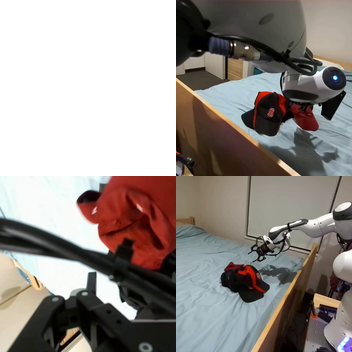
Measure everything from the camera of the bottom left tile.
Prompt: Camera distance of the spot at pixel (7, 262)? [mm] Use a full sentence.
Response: The spot at pixel (7, 262) sits 2188 millimetres from the camera.

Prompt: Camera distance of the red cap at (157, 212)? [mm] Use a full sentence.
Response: The red cap at (157, 212) sits 189 millimetres from the camera.

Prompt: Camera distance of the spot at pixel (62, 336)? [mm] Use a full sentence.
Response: The spot at pixel (62, 336) sits 119 millimetres from the camera.

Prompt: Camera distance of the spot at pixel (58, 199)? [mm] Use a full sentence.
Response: The spot at pixel (58, 199) sits 498 millimetres from the camera.

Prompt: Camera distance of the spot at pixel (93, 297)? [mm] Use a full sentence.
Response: The spot at pixel (93, 297) sits 118 millimetres from the camera.

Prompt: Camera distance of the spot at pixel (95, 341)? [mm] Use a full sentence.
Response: The spot at pixel (95, 341) sits 103 millimetres from the camera.

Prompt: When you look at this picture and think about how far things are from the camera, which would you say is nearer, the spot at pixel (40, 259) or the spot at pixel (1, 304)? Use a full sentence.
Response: Of the spot at pixel (40, 259) and the spot at pixel (1, 304), the lower depth value goes to the spot at pixel (40, 259).

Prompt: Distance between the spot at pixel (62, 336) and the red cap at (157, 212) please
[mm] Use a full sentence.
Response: The distance separating the spot at pixel (62, 336) and the red cap at (157, 212) is roughly 155 millimetres.

